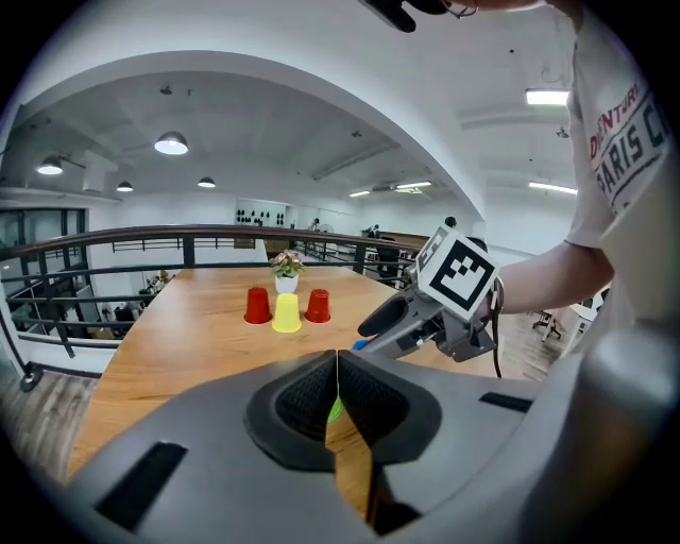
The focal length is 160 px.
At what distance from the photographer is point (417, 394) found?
0.05 m

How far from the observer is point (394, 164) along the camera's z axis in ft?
11.87

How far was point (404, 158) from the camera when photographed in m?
3.28

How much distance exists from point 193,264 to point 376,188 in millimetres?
5507

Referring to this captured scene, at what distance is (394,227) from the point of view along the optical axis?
17.266ft

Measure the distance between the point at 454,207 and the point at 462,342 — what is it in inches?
217.69

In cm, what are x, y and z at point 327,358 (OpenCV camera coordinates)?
(-0.6, 5.4, 9.4)

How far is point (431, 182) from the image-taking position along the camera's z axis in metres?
3.78

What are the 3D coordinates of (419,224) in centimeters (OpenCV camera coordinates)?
(266.7, -157.5, 474.9)

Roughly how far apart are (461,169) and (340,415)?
11.465 ft

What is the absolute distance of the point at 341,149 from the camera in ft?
11.06

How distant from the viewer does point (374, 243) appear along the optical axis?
1426 mm

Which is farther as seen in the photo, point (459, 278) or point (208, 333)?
point (208, 333)

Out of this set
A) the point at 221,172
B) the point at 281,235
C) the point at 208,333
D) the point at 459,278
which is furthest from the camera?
the point at 221,172

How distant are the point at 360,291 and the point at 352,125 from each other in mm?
3446

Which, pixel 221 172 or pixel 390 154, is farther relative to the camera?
pixel 221 172

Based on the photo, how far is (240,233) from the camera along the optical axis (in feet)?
2.71
